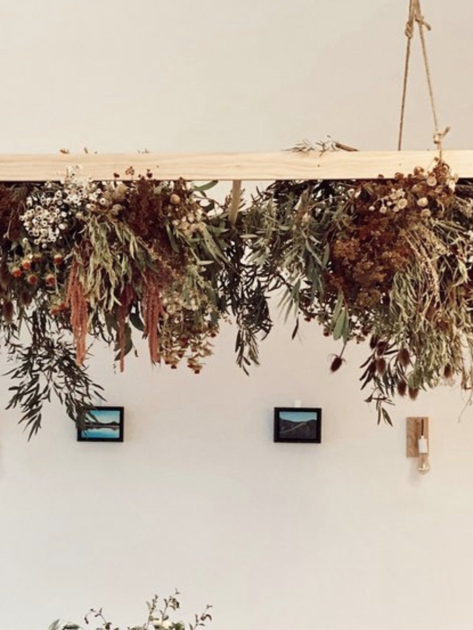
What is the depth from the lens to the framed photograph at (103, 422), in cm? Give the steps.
Edges: (76, 427), (124, 427)
Actual size across the line of sight: about 29.2 cm
Size in pixels = 124 - 76 = 48 px
Focal length: about 1100 px
Distance = focal length * actual size / size in pixels = 1100 * 29.2 / 48 = 669.2 cm
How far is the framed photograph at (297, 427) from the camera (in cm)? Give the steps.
Edges: (273, 425), (321, 425)
Actual size across the line of sight: about 29.5 cm
Size in pixels = 321 - 273 = 48 px
Distance = focal length * actual size / size in pixels = 1100 * 29.5 / 48 = 676.0 cm
